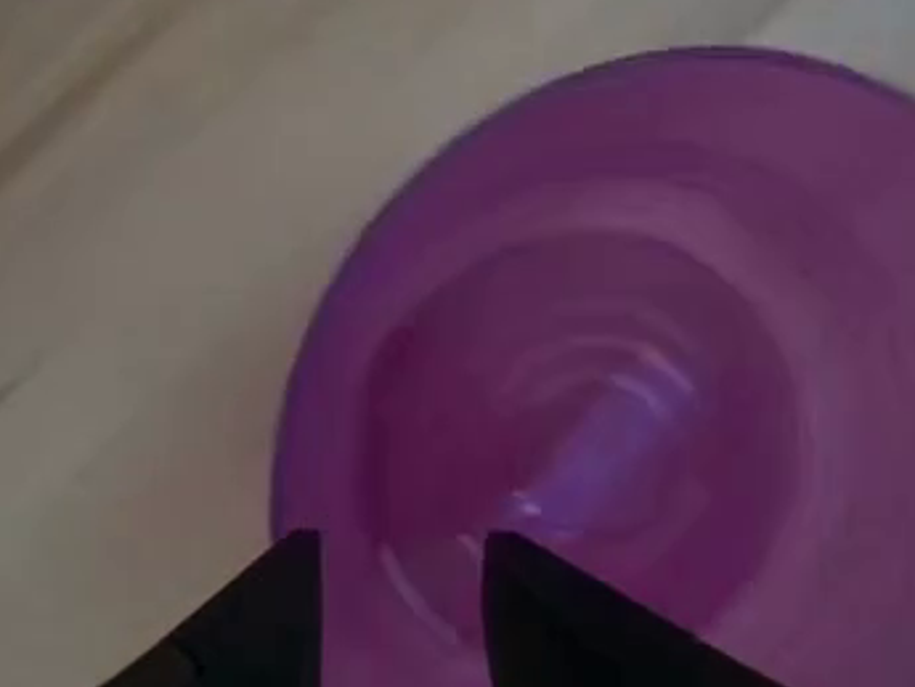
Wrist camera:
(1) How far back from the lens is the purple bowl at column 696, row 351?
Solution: approximately 153 mm
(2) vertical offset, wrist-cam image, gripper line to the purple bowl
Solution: up: 16 mm
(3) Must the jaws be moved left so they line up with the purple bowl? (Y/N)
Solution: N
